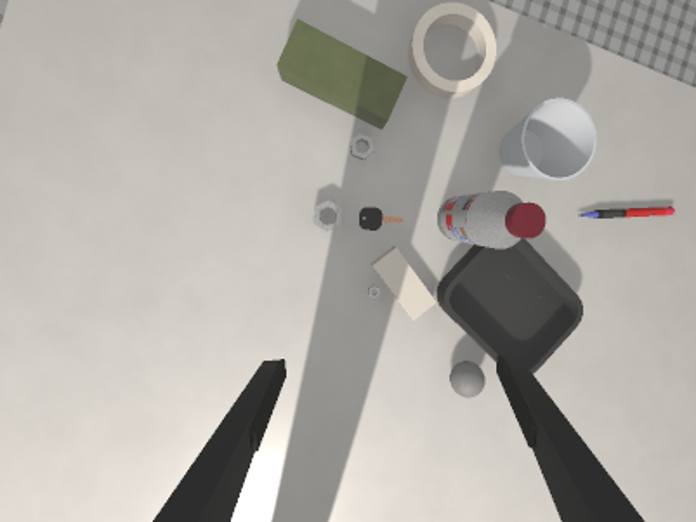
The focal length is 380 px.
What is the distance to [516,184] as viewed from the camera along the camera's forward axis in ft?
1.523

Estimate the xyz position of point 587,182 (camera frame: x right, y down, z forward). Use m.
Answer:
(0.318, -0.104, 0.469)

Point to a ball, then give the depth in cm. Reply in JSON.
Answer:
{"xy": [467, 378], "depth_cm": 44.9}

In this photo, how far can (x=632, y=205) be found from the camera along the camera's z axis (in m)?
0.476

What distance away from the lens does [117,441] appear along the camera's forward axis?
1.560 feet

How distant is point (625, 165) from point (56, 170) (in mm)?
684

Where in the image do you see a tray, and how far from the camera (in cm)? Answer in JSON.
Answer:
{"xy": [511, 302], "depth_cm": 48.0}

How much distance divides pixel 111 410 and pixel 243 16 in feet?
1.541

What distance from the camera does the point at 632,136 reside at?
0.465m

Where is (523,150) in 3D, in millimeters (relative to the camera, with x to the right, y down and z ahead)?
(186, -118, 379)

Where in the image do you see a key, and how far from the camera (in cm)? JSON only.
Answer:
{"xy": [374, 219], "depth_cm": 45.6}

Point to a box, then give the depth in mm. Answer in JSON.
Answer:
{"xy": [403, 283], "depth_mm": 451}

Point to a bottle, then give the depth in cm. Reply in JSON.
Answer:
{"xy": [490, 219], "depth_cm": 33.0}

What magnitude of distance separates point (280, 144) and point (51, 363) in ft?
1.146

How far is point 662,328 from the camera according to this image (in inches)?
19.70

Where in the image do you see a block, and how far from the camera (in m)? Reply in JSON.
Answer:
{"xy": [341, 75], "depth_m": 0.394}

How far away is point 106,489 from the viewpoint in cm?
48.2

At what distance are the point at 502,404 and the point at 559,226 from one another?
24.8 cm

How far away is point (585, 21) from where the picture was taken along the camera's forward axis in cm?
102.8

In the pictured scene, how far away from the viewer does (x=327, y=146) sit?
446 mm
